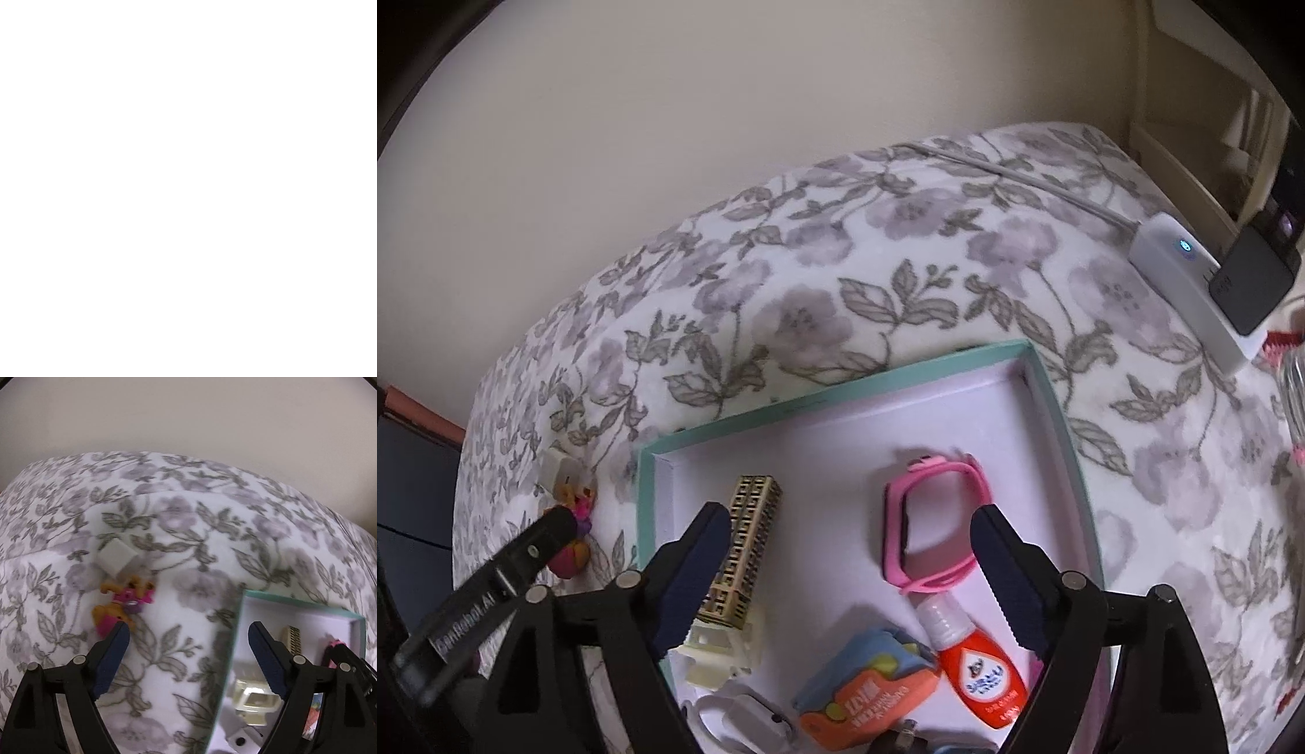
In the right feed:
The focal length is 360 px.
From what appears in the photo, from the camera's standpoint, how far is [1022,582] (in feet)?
0.226

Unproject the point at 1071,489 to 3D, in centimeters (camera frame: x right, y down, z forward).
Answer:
(9.9, 3.6, 13.3)

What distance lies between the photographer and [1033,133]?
0.796ft

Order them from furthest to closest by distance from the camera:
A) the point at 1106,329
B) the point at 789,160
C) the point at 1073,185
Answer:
the point at 789,160 → the point at 1073,185 → the point at 1106,329

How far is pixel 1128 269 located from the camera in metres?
0.171

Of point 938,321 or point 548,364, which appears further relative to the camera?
point 548,364

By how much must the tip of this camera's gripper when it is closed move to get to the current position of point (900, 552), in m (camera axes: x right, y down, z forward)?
(0.022, 0.025, 0.014)

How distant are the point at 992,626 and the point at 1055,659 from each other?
0.360 ft

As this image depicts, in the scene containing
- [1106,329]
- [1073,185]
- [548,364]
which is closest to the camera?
[1106,329]

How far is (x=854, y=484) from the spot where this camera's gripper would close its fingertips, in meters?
0.049

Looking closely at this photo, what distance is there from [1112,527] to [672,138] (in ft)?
1.570

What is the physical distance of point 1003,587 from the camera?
0.078 meters

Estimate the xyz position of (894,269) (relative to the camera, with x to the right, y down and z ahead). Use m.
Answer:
(0.031, -0.093, 0.223)

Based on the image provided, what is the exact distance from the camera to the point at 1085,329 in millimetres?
170

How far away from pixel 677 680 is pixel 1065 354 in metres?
0.296

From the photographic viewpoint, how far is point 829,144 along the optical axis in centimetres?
29.2

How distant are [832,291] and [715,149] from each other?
9.25 inches

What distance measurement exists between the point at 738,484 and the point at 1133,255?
291 mm

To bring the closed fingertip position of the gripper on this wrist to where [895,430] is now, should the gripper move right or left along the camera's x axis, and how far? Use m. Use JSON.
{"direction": "right", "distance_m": 0.024}

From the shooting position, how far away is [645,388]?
0.258 meters

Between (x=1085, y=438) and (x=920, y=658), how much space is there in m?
0.131

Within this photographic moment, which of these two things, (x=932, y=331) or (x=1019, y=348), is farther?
(x=932, y=331)

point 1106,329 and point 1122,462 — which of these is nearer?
point 1122,462

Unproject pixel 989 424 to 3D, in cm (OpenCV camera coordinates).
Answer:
(7.0, 0.7, 16.8)

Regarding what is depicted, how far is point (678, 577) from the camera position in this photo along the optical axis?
0.231ft

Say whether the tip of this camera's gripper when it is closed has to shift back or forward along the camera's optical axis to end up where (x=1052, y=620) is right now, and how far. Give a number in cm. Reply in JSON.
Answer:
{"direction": "back", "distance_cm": 7.2}

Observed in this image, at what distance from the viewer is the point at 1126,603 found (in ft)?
0.176
